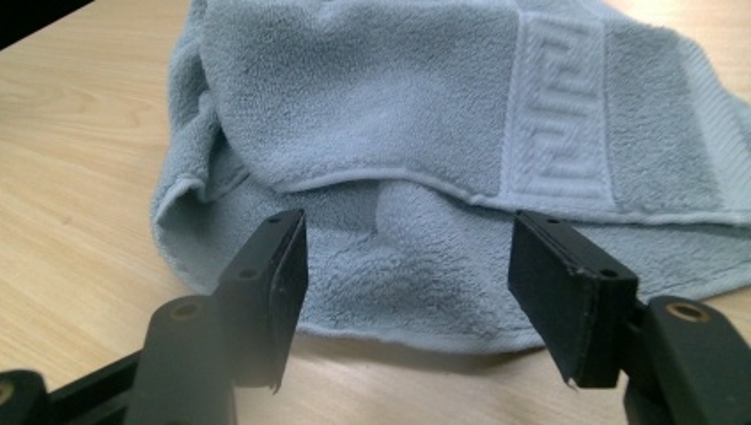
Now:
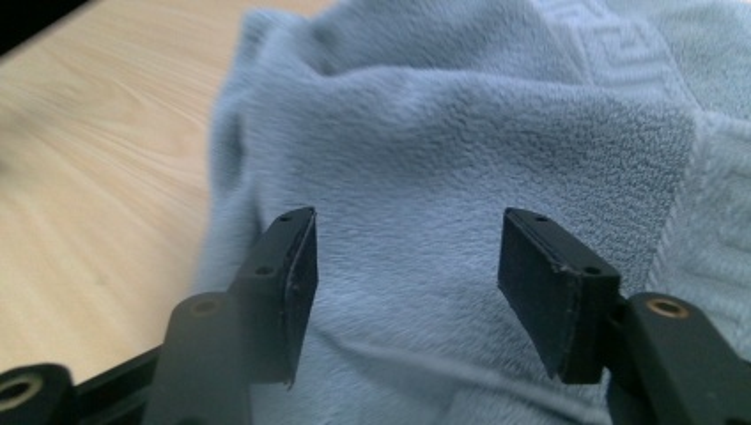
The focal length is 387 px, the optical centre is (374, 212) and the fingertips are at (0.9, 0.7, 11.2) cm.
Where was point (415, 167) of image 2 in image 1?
[337, 67]
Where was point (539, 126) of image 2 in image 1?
[419, 26]
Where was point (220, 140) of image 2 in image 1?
[178, 81]
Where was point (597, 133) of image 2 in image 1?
[459, 27]
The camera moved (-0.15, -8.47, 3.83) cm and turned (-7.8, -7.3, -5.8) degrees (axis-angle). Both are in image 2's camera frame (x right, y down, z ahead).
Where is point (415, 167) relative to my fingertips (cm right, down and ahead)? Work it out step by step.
Match in image 1: (337, 67)
Lens distortion: small
With the camera's turn undone = (337, 67) rotated by (7.8, 7.3, 5.8) degrees = (404, 3)
Parallax in y = 3 - 167 = -164 px
Pixels from centre = 3 - 212 = -209 px
Depth = (focal length * move down - pixels from centre * move ahead) / parallax = (387 * (-8.47) - (-209) * 3.83) / (-164) = (-3277.89 - (-800.47)) / (-164) = -2477.42 / (-164) = 15.1 cm
Right of the camera = (x - centre x) * depth / focal length = (415 - 374) * 15.1 / 387 = 1.6 cm
Down from the camera = (y - centre y) * depth / focal length = (167 - 212) * 15.1 / 387 = -1.8 cm
From the fingertips = (right, down, depth) - fingertips = (1.6, -1.8, 15.1) - (0.9, 0.7, 11.2) = (0.7, -2.5, 3.9) cm
Between the fingers? no
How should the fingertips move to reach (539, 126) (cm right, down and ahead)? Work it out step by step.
Match in image 1: (419, 26)
Lens distortion: small
With the camera's turn undone = (419, 26) rotated by (7.8, 7.3, 5.8) degrees = (500, -41)
Parallax in y = -41 - 126 = -167 px
Pixels from centre = -41 - 212 = -253 px
Depth = (focal length * move down - pixels from centre * move ahead) / parallax = (387 * (-8.47) - (-253) * 3.83) / (-167) = (-3277.89 - (-968.99)) / (-167) = -2308.9 / (-167) = 13.8 cm
Right of the camera = (x - centre x) * depth / focal length = (539 - 374) * 13.8 / 387 = 5.9 cm
Down from the camera = (y - centre y) * depth / focal length = (126 - 212) * 13.8 / 387 = -3.1 cm
From the fingertips = (right, down, depth) - fingertips = (5.9, -3.1, 13.8) - (0.9, 0.7, 11.2) = (5.0, -3.8, 2.6) cm
Between the fingers? no
